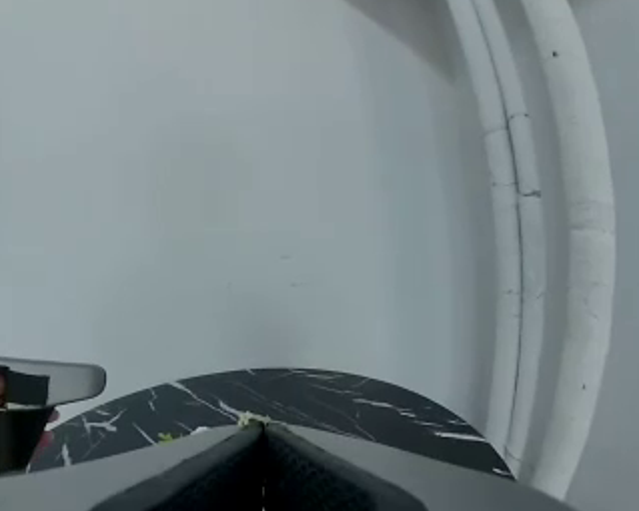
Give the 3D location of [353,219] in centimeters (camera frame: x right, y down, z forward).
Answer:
(9.3, -9.8, 82.7)

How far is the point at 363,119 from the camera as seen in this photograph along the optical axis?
843 millimetres

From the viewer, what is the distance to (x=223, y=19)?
73.0 centimetres

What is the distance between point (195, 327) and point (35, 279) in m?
0.452

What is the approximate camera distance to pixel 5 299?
1.760 ft

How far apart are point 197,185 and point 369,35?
0.713 meters

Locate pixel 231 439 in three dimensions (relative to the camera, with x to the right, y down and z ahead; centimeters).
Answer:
(-2.8, 6.1, 8.6)

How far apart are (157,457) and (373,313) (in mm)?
805

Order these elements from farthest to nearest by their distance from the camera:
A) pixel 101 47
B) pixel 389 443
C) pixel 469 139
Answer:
pixel 469 139, pixel 101 47, pixel 389 443

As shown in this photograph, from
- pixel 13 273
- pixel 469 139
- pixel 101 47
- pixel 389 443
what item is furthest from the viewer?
pixel 469 139

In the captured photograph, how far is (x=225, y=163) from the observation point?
73.1 cm

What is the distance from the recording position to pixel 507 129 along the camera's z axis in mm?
578

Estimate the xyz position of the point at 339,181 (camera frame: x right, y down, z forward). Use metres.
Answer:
(0.056, -0.200, 0.818)

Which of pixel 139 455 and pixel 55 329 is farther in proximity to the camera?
pixel 55 329

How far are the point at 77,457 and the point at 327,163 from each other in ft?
2.812

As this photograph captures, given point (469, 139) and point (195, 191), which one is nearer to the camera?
point (195, 191)

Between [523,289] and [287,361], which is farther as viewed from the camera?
[287,361]

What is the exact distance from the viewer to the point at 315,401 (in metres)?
0.556

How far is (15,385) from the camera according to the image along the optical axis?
0.358 feet

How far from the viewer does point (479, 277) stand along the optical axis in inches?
36.57

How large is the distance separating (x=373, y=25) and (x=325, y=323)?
0.936m

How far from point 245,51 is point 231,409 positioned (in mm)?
905

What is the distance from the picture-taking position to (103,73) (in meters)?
0.631
